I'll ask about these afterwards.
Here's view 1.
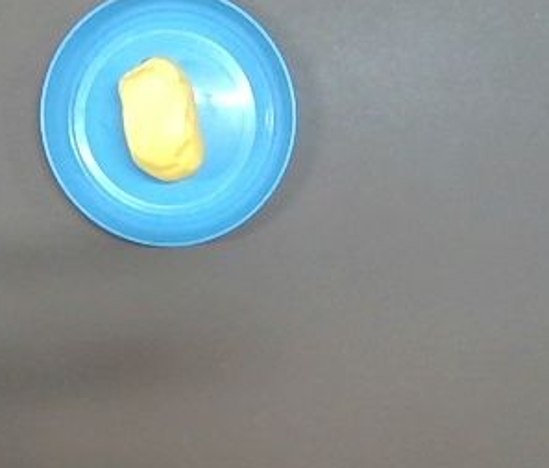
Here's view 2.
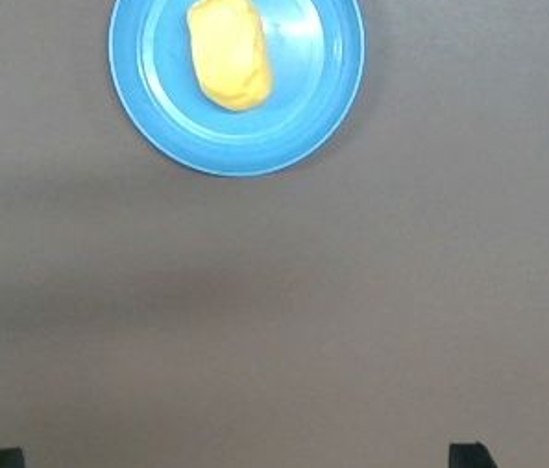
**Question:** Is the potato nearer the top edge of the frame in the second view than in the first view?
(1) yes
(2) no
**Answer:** 1

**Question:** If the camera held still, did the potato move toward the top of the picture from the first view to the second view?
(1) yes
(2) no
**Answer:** 1

